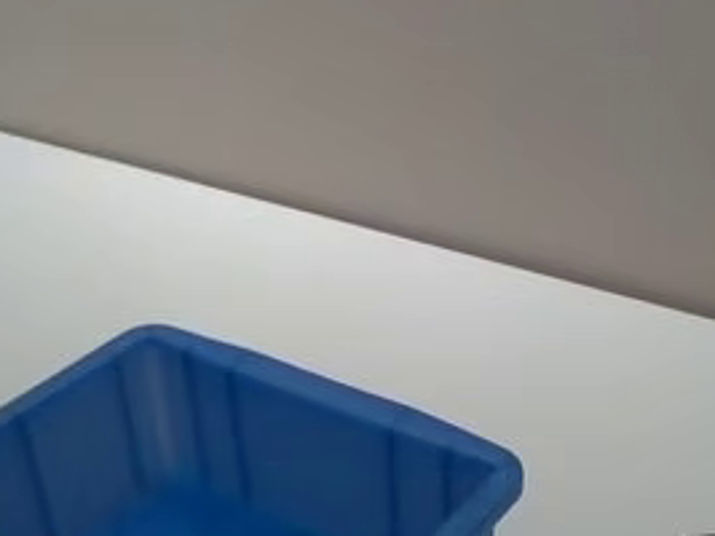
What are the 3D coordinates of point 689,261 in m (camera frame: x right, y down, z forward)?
(0.178, -0.003, 0.554)

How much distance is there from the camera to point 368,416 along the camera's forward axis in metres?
0.373

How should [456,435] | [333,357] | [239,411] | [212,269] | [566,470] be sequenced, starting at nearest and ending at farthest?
[456,435], [239,411], [566,470], [333,357], [212,269]

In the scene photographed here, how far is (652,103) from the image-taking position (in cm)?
52.9

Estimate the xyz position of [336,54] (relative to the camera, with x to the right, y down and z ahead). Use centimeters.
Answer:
(-1.2, -12.6, 63.3)

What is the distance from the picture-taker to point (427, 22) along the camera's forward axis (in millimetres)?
587

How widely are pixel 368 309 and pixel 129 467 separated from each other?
184 mm

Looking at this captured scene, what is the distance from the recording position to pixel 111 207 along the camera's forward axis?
0.707m

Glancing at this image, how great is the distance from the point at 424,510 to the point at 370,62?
32.3cm

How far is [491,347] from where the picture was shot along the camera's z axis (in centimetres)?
53.8

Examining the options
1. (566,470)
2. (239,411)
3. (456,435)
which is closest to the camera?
(456,435)

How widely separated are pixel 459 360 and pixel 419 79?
173mm

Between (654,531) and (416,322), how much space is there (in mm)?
190

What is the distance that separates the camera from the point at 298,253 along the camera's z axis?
641mm

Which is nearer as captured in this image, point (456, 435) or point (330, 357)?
point (456, 435)

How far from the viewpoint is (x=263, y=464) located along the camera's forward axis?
41.7 centimetres

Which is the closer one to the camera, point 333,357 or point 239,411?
point 239,411

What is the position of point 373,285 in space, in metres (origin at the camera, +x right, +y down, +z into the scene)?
(0.010, 0.010, 0.600)

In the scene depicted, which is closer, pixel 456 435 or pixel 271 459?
pixel 456 435

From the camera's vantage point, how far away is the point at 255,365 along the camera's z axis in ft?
1.327

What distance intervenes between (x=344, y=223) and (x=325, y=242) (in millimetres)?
27

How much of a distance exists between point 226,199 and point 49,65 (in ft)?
0.614

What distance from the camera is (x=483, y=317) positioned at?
56.4 centimetres
